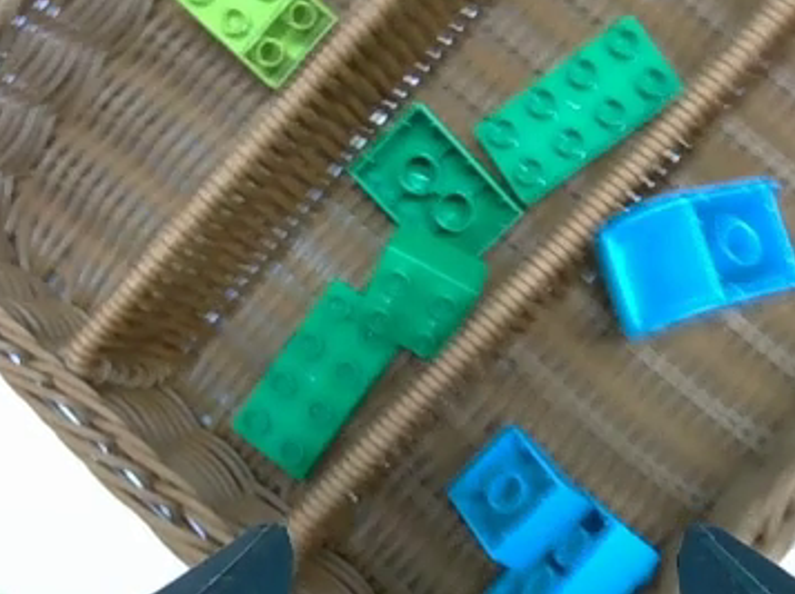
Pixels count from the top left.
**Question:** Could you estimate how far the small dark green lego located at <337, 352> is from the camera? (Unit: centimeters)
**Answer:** About 30 cm.

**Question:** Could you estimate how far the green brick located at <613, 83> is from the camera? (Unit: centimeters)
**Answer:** About 28 cm.

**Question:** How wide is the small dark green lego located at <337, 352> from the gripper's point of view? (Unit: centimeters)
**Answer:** About 3 cm.

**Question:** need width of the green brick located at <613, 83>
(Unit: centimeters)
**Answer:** About 3 cm.

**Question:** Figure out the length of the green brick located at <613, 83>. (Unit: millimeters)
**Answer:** About 63 mm.

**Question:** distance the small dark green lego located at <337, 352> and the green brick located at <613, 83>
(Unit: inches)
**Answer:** About 5 in.

